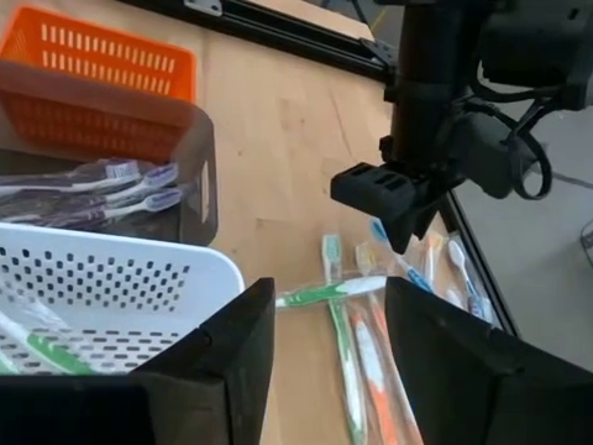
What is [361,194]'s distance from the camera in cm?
28.0

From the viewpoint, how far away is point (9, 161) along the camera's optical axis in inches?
12.24

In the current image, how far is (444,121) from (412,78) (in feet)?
0.127

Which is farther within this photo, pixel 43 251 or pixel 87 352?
pixel 87 352

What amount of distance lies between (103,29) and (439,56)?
29.8 cm

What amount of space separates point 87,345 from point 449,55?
309 millimetres

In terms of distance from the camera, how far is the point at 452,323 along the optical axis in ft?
0.250

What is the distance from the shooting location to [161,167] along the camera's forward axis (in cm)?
34.1

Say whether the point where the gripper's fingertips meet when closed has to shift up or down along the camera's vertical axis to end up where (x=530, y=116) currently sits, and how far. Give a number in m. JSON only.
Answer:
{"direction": "up", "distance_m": 0.087}

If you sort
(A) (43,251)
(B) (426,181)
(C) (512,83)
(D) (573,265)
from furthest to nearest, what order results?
(D) (573,265)
(B) (426,181)
(C) (512,83)
(A) (43,251)

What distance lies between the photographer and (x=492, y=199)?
7.367ft

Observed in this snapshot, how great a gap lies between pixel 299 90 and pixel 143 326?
378 millimetres

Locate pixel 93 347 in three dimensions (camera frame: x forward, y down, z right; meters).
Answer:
(0.259, 0.083, -0.134)

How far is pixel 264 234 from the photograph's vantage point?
37.6 cm

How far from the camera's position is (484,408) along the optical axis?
61 millimetres

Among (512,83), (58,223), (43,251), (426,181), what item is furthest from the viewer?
(426,181)

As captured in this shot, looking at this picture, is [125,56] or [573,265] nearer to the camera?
[125,56]

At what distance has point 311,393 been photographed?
304 mm

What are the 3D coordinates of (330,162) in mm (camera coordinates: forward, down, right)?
(479, -71, 40)

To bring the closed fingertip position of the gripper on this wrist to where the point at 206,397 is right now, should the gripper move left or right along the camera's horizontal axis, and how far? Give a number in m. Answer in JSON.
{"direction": "left", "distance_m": 0.020}

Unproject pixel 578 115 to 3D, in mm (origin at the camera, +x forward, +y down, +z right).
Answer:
(3760, -1004, 2650)

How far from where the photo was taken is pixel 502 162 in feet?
0.906

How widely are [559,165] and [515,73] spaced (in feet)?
10.516

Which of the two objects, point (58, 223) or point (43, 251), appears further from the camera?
point (58, 223)

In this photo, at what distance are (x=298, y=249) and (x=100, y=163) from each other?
0.608ft

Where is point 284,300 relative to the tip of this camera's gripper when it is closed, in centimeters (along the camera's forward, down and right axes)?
(23.1, 4.8, -1.9)

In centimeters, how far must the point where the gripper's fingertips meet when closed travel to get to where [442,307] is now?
3.3
